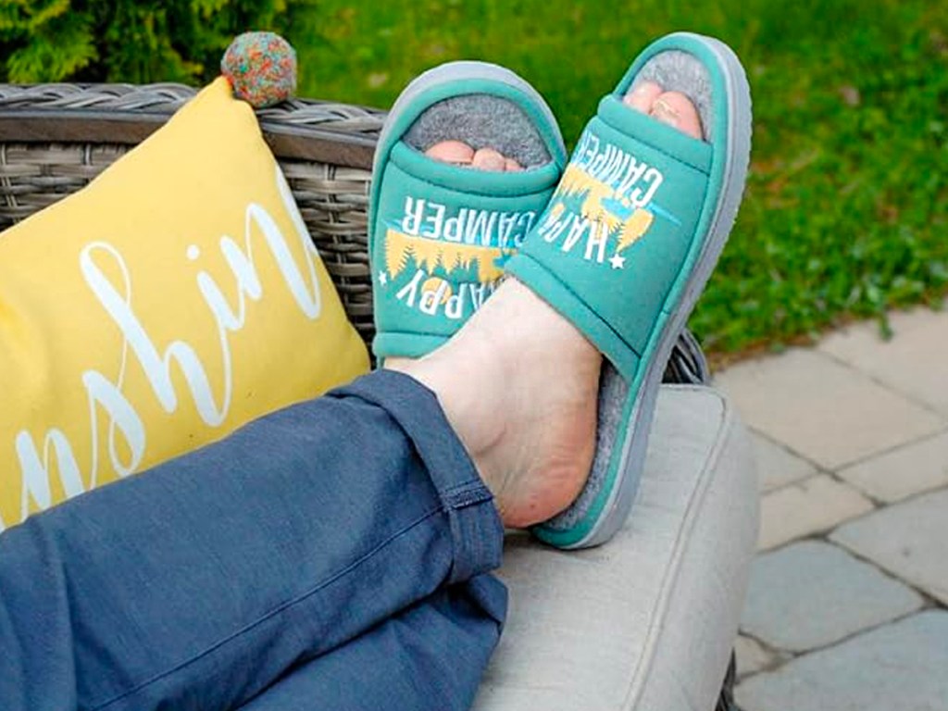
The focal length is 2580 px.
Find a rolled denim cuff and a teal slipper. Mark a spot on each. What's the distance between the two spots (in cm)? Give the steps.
Rolled denim cuff: pixel (441, 468), depth ≈ 128.0 cm
Teal slipper: pixel (639, 253), depth ≈ 137.2 cm
Gap in the image plane ≈ 15.2 cm
Depth gap = 137.2 - 128.0 = 9.2 cm
Straight-line distance = √(gap in the image plane² + depth gap²) = √(15.2² + 9.2²) = 17.8 cm
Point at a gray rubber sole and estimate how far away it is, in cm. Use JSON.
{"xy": [685, 302], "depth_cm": 138.8}
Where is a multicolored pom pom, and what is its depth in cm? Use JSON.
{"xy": [261, 68], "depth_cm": 153.3}
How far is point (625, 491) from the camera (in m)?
1.389
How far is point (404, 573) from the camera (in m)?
1.265
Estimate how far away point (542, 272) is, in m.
1.393
